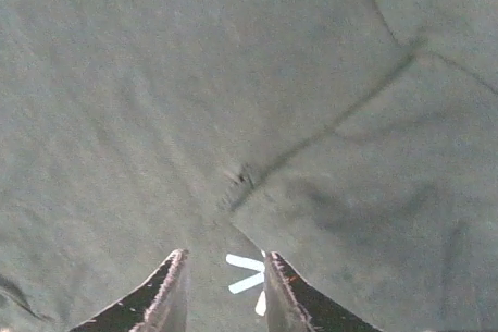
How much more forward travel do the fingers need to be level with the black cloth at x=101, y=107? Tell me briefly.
Looks like 8.8 cm.
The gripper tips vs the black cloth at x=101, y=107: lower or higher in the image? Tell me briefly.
The gripper tips are lower in the image.
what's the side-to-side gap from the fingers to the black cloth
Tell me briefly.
That's 6.1 cm left.
